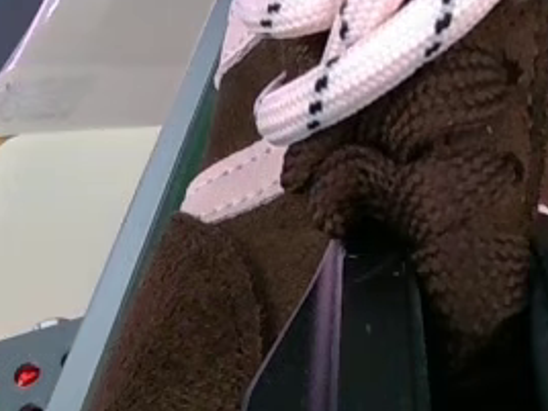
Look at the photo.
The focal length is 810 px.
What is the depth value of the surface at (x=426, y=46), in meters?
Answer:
0.072m
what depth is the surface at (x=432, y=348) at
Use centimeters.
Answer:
7.2cm
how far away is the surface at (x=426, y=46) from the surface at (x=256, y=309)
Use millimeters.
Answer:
44mm
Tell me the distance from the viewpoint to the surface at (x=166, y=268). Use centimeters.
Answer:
11.7cm
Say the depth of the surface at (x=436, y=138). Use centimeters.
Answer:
7.4cm
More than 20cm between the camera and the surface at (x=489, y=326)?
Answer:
No
